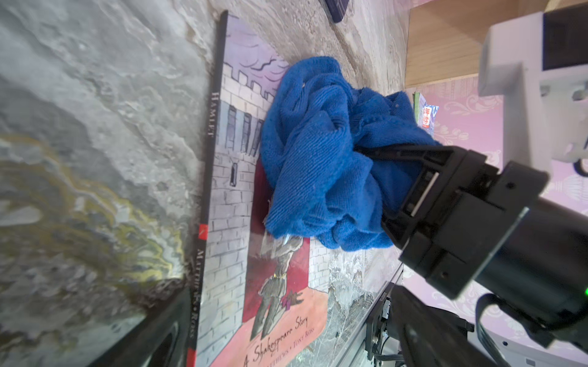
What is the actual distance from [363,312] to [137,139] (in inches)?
15.07

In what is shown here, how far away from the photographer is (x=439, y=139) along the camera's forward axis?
0.659 metres

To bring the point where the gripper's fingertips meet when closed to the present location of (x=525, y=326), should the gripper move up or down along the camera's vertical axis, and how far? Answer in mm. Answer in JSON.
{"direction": "down", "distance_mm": 25}

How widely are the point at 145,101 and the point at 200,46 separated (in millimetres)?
37

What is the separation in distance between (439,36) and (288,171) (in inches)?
24.28

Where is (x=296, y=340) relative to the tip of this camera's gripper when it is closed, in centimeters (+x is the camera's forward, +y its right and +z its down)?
(8.3, 0.4, 7.9)

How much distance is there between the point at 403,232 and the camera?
0.133 meters

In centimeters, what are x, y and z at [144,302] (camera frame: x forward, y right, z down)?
(8.4, -6.0, 4.7)

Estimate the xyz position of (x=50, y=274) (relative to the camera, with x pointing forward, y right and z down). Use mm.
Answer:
(63, -74, 27)

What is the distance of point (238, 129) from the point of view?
0.118 meters

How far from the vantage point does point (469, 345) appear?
6.1 cm

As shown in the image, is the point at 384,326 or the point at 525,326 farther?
the point at 384,326

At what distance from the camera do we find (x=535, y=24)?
0.368 ft

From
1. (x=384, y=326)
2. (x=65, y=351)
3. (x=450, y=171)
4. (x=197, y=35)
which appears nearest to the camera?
(x=65, y=351)

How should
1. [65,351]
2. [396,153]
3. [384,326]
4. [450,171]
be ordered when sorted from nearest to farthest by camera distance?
[65,351]
[450,171]
[396,153]
[384,326]

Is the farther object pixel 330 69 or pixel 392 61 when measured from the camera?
pixel 392 61

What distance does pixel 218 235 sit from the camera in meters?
0.110

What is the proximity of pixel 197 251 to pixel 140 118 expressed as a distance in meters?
0.061

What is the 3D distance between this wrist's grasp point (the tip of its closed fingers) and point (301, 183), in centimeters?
5.2

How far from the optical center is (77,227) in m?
0.067

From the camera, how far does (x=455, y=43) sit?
1.572ft

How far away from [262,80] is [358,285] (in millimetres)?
298

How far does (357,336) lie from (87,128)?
38.9 centimetres

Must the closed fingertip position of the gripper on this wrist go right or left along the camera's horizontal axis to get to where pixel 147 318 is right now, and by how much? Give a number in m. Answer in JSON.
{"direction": "left", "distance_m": 0.052}

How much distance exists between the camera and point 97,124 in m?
0.070

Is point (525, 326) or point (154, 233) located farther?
point (525, 326)

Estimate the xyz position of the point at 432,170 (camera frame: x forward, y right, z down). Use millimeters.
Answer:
(129, 88, -6)
